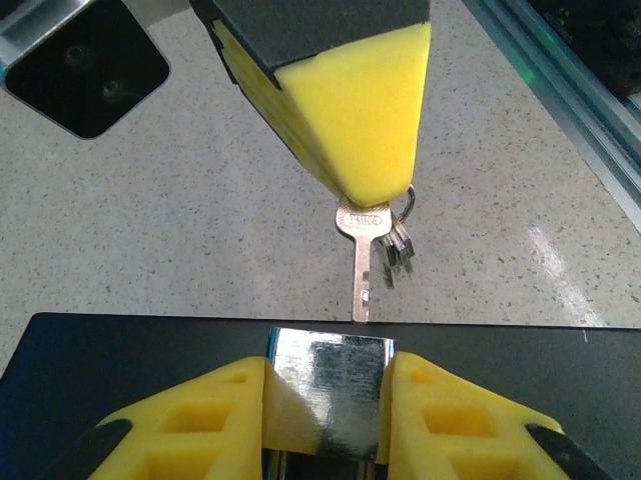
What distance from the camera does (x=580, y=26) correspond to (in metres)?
0.362

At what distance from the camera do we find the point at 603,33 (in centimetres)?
35.3

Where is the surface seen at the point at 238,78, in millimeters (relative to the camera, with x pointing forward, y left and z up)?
(124, 26, 52)

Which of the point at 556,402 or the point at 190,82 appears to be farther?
the point at 190,82

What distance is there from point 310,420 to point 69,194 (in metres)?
0.432

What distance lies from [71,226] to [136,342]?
347mm

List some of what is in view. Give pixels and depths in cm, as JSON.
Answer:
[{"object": "key", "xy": [361, 285], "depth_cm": 9.4}, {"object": "padlock", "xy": [331, 384], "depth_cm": 8.3}]

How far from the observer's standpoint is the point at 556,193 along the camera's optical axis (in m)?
0.304

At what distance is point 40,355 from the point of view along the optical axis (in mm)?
114

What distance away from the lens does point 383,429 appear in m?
0.079

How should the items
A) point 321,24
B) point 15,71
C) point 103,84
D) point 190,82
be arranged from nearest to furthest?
point 321,24
point 15,71
point 103,84
point 190,82

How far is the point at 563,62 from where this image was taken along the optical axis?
366 millimetres

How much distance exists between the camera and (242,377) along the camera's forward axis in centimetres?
8.0

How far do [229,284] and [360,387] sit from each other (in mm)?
257

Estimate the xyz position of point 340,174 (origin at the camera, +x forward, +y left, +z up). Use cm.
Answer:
(9.3, -0.5, 1.6)

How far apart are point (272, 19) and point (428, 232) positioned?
250 mm

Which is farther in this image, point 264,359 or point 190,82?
point 190,82

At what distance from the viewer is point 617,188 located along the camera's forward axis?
301 millimetres
